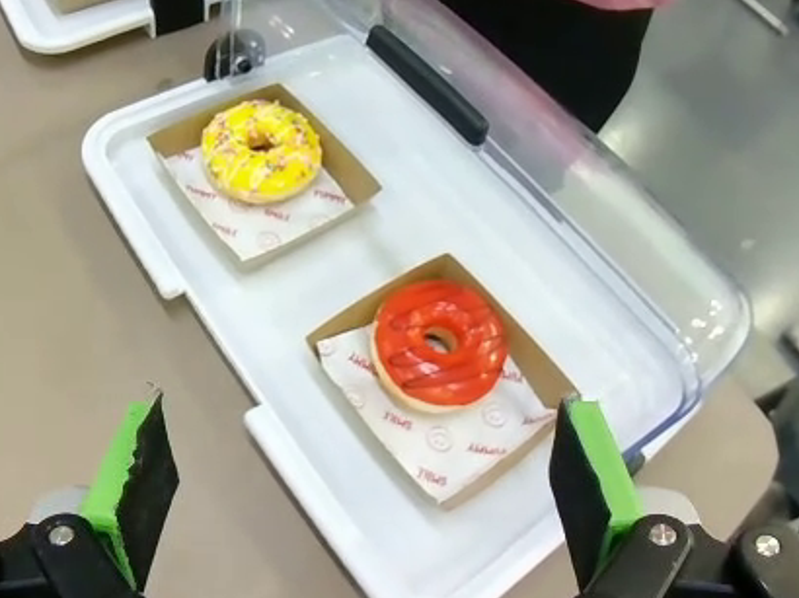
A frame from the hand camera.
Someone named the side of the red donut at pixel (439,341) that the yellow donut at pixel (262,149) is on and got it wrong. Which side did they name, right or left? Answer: right
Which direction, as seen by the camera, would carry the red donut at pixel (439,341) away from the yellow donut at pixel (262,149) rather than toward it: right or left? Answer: right
